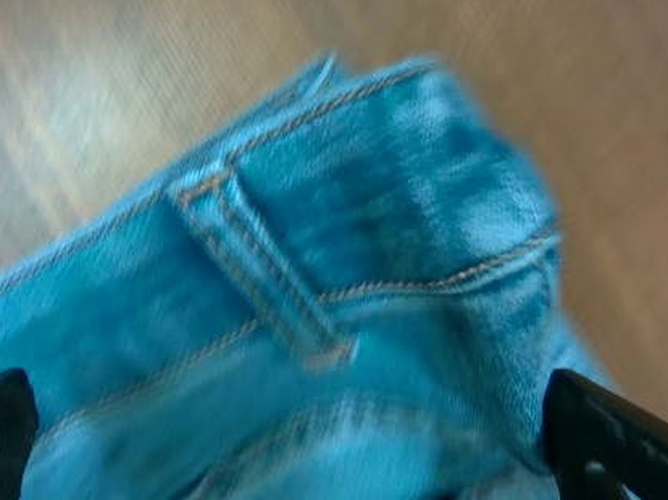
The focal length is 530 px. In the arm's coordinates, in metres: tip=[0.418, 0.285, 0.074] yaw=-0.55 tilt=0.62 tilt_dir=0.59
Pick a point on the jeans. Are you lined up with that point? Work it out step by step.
Jeans: pixel (286, 337)
Going straight down, the gripper lands at: (219, 335)
Offset right in the image ~ 0.023 m
Offset up in the image ~ -0.001 m
Image right, in the arm's axes = (cos(yaw), sin(yaw)) = (cos(-0.55), sin(-0.55)) = (0.853, -0.523)
Image up, in the arm's axes = (-sin(yaw), cos(yaw)) = (0.523, 0.853)
Move = offset right * image right + offset up * image up = 0.023 * (0.853, -0.523) + (-0.001) * (0.523, 0.853) = (0.019, -0.013) m
Target = tip + move = (0.418, 0.285) + (0.019, -0.013) = (0.437, 0.272) m
Distance to move = sqrt(0.019**2 + (-0.013)**2) = 0.023 m
Lined up (within 0.02 m)? 0.023 >= 0.02, so no
